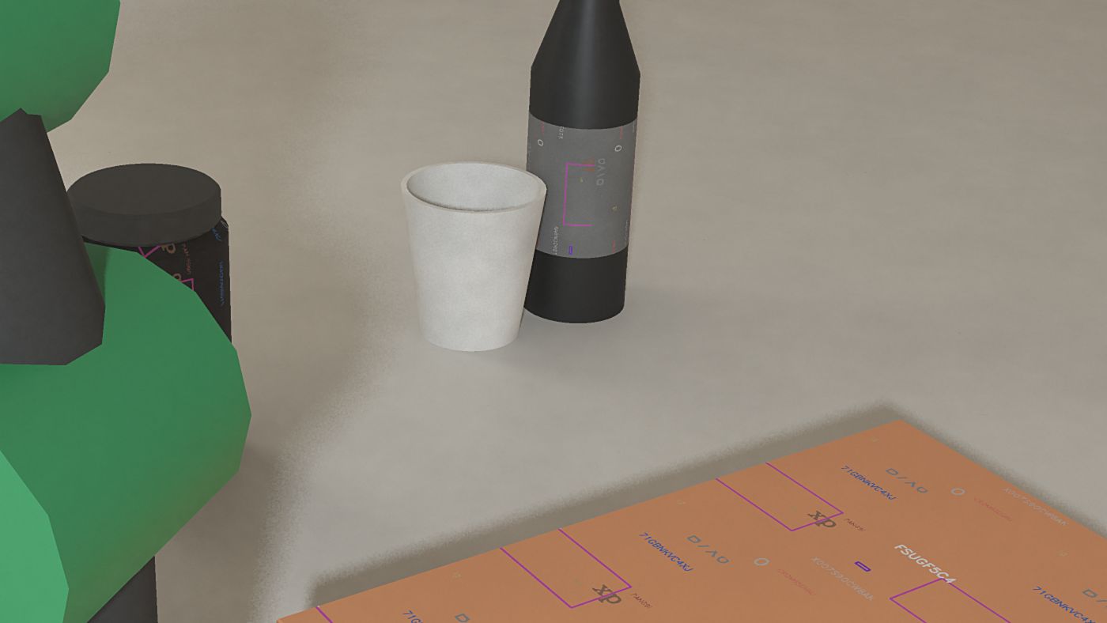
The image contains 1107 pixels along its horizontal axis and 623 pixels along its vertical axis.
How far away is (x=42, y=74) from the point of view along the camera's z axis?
450mm

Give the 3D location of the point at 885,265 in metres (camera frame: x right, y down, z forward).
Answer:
(0.205, -0.028, 1.143)

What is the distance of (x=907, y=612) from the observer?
690mm

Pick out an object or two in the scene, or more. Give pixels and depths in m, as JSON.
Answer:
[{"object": "cup", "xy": [471, 250], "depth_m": 0.970}]

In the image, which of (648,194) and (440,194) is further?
(648,194)

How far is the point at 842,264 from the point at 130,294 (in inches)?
28.13

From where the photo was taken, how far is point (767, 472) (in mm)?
781

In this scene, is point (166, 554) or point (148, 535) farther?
point (166, 554)

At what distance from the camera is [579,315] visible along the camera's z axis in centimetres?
104.2

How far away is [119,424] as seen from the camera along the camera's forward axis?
0.455 m

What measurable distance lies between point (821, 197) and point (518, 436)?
0.404 meters

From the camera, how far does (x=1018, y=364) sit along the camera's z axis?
1.022 meters

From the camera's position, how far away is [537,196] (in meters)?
1.004

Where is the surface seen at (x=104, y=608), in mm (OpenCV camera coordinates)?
(-115, 76, 476)

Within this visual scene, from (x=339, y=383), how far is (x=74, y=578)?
53.0cm

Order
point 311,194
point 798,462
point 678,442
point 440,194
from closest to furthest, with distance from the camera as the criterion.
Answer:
point 798,462
point 678,442
point 440,194
point 311,194

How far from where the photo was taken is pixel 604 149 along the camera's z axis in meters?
1.003

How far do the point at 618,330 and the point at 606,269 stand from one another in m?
0.035
